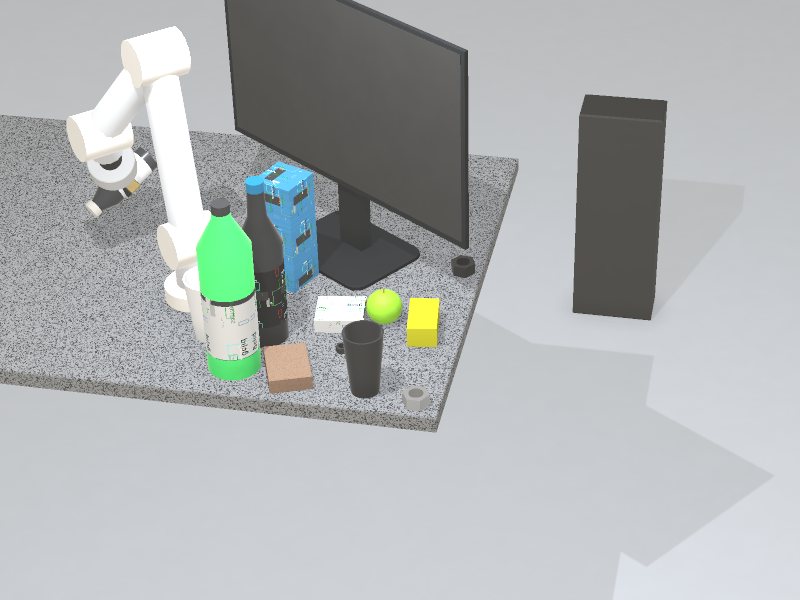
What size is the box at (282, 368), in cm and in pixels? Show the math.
True span ≈ 6.9 cm
Opposite edges: (266, 370), (309, 365)
Span in the image = sqrt((309 - 266)^2 + (370 - 365)^2) = 43 px
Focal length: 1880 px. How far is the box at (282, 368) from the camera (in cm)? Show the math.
Depth = focal length * true span / span in the image = 1880 * 6.9 / 43 = 301.7 cm
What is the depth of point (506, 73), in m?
5.850
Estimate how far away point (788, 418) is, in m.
4.393
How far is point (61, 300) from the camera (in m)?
3.263
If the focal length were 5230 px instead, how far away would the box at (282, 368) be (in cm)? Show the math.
Depth = focal length * true span / span in the image = 5230 * 6.9 / 43 = 839.2 cm
